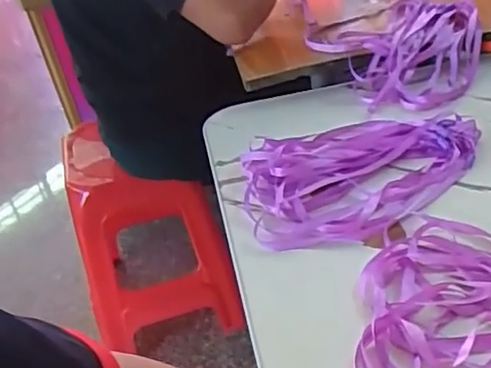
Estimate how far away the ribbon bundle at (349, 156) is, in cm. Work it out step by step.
Edges: (243, 201), (475, 159)
Physical size: about 26.1 cm
Size in the image = sqrt((475 - 243)^2 + (201 - 159)^2) = 236 px
Focal length: about 590 px
Distance from the camera = focal length * physical size / size in the image = 590 * 26.1 / 236 = 65.2 cm
